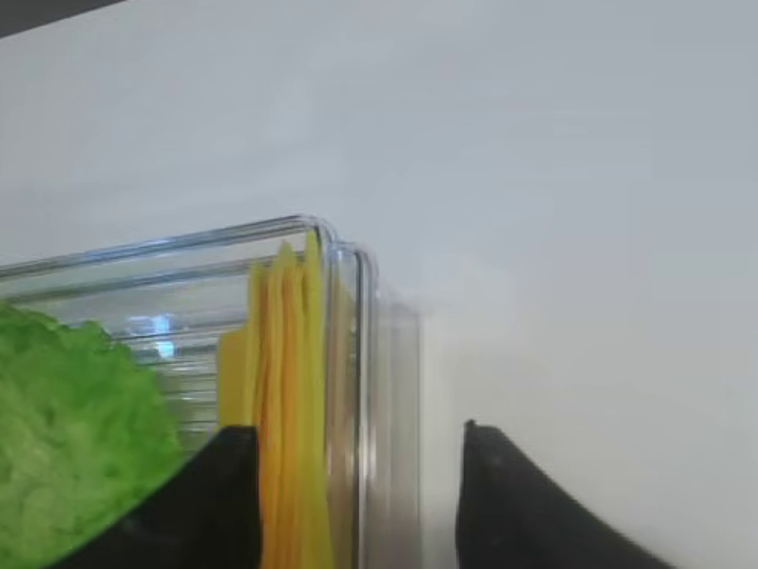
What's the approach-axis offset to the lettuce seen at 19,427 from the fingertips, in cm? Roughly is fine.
15 centimetres

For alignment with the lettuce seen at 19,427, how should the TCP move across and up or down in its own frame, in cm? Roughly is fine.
left 13 centimetres; down 7 centimetres

